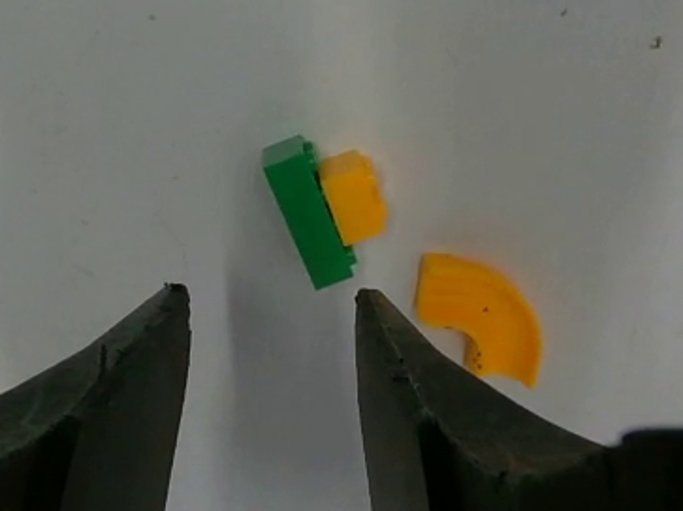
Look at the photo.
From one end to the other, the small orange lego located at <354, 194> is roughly 0.020m.
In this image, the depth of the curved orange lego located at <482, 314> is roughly 0.181m.
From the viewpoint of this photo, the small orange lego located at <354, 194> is 0.162m away.
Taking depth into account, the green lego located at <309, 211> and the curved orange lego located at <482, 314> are 0.053m apart.
